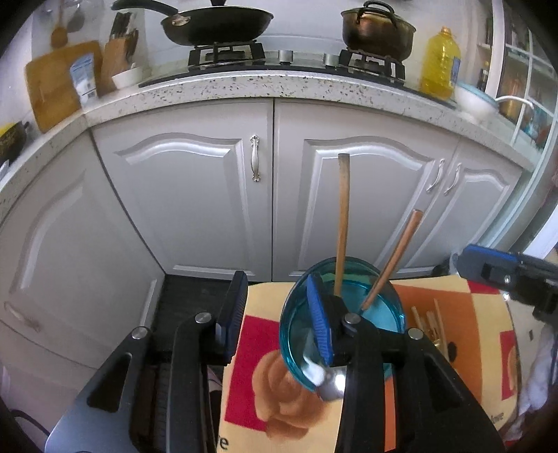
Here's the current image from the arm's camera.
What's the depth to the point at (348, 104) in mm? Just the number.
Answer:
326
Checking: how far is the point at (118, 338) from my camera right now in mm? Just the number.
Answer:
455
What's the distance to the point at (208, 134) from the camera position in mm? Just the number.
Answer:
382
Checking: how far is the point at (172, 218) from my camera right now in mm? Just the number.
Answer:
564
How far would I have to move to get from the point at (118, 338) to the point at (381, 129) in a straight line in mm? Just the number.
Answer:
878
At what distance from the camera does the point at (164, 253) appear in mm? Just the number.
Answer:
703
